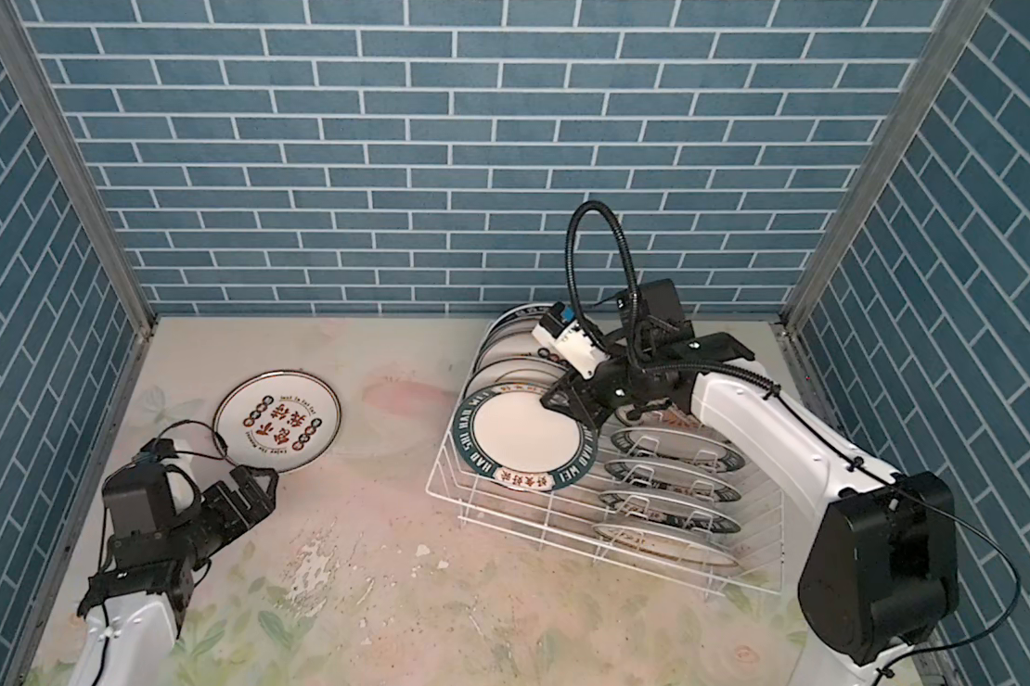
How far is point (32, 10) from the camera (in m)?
0.862
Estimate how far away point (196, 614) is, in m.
0.893
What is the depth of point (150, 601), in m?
0.584
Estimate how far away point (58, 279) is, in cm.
100.7
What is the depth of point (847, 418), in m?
1.131
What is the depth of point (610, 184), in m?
1.060
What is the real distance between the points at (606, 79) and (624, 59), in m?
0.034
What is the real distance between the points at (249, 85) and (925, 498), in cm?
90.2
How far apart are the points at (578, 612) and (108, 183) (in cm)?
93.7
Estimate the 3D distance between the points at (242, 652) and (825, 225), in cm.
110.2
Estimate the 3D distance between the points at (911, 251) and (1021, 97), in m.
0.236
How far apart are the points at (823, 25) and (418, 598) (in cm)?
91.2
